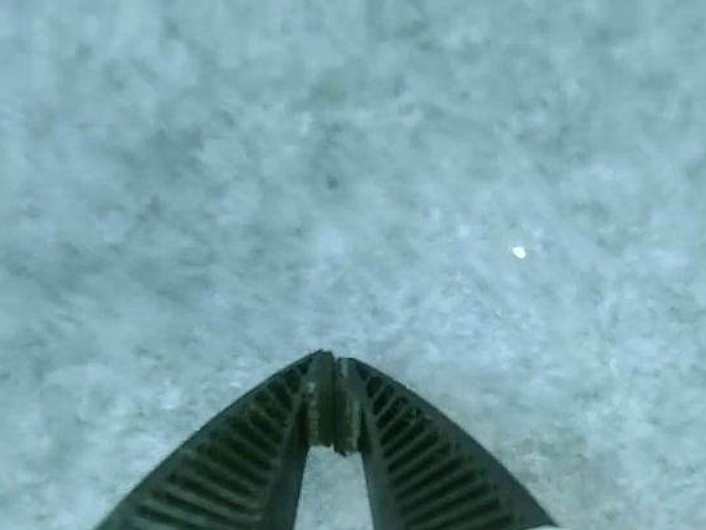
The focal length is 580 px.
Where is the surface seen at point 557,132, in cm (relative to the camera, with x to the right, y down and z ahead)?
(3.8, -2.5, 10.7)

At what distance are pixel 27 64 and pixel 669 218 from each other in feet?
0.407

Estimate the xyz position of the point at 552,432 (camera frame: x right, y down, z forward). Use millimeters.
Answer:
(45, 38, 131)

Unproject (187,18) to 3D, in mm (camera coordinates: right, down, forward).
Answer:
(-29, -44, 106)

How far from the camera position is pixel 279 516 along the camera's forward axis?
9.3cm

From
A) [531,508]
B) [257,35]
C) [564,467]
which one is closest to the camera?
[531,508]

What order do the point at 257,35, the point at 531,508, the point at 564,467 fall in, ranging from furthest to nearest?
the point at 564,467 > the point at 257,35 > the point at 531,508

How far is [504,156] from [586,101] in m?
0.017

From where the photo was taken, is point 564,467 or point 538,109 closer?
point 538,109

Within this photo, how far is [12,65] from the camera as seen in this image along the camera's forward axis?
0.112m

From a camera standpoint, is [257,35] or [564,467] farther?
[564,467]

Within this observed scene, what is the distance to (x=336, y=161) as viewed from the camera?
113 mm

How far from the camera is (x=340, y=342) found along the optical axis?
0.127 meters

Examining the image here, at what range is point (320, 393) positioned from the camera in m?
0.114

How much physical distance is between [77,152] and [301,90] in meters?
0.046

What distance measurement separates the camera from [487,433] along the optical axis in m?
0.133

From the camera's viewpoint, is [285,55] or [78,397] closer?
[285,55]

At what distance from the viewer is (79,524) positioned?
152 millimetres

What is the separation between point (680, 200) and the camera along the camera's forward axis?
0.358 ft

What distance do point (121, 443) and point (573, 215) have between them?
115 mm

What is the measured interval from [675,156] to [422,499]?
0.077m

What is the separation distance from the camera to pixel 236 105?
0.111 m

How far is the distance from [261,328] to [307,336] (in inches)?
0.40
